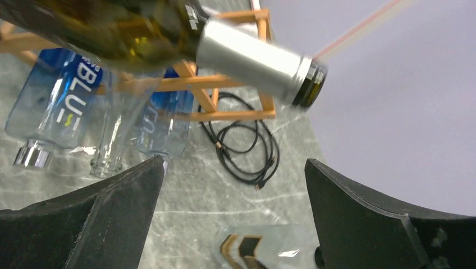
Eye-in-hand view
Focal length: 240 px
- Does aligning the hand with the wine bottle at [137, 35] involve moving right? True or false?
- False
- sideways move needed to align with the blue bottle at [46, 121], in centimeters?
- 23 centimeters to the left
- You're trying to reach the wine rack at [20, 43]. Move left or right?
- Left
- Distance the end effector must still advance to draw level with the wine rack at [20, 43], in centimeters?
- Approximately 19 centimeters
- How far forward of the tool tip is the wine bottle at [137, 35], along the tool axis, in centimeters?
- Approximately 4 centimeters
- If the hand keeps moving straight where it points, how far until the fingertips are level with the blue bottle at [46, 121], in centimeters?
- Approximately 12 centimeters
